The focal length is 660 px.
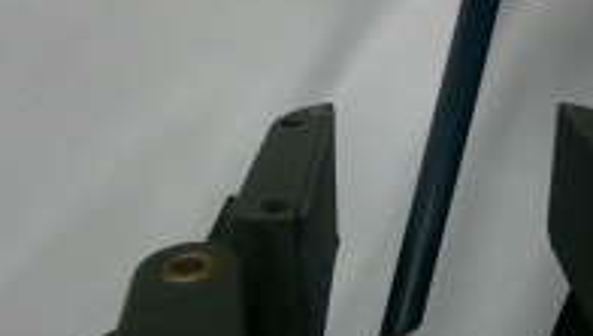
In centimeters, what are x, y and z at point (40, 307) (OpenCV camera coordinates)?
(-5.1, 2.8, 14.5)

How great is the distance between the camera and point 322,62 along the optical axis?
0.576 feet

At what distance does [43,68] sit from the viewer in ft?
0.55

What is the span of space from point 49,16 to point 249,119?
0.187 feet

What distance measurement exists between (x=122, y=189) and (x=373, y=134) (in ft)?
0.20

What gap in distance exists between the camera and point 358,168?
0.17 m

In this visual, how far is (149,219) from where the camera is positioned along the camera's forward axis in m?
0.15

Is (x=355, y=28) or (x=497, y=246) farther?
(x=355, y=28)

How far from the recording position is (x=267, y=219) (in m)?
0.07

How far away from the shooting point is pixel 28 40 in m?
0.17

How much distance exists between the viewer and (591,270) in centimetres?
8.5

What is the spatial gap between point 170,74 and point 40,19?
35mm

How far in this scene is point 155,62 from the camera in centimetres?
17.0

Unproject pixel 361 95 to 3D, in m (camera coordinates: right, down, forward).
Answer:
(0.018, -0.019, 0.173)

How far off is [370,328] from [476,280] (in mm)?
29

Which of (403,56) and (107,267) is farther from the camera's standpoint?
(403,56)

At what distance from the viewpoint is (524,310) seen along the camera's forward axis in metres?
0.15

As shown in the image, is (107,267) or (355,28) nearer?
(107,267)

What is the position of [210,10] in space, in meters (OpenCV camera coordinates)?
(-0.023, -0.043, 0.178)

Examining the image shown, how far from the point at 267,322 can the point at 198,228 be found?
0.08 meters

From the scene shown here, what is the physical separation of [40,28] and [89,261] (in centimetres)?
6.2
